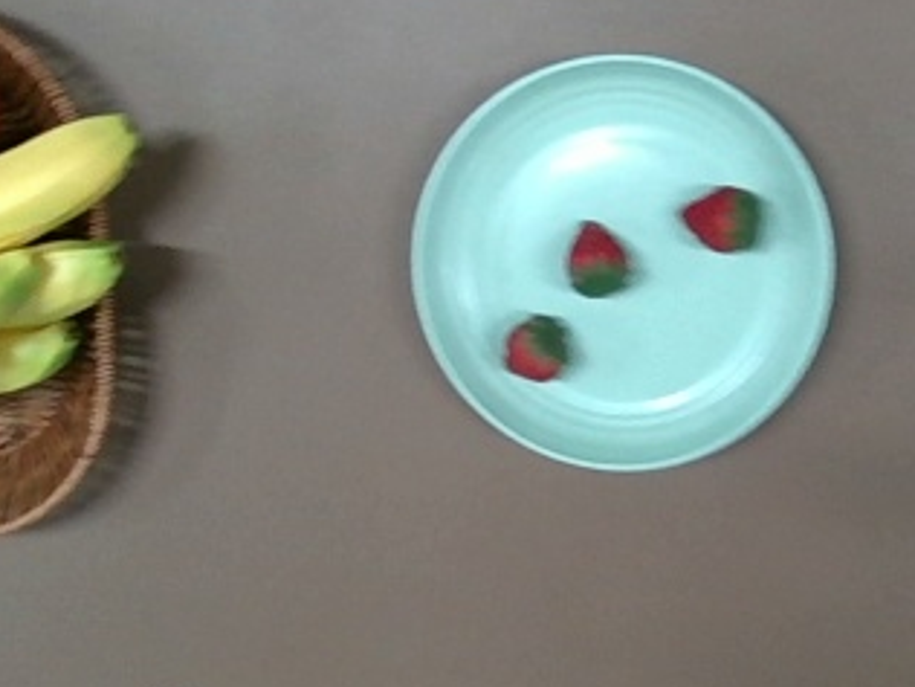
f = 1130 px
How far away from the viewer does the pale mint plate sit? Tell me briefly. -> The pale mint plate is at a depth of 55.7 centimetres.
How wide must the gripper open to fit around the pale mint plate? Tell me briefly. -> From the image, the width of the pale mint plate is estimated at 20.2 centimetres.
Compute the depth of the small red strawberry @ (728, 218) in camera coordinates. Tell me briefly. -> The small red strawberry @ (728, 218) sits 52.4 centimetres from the camera.
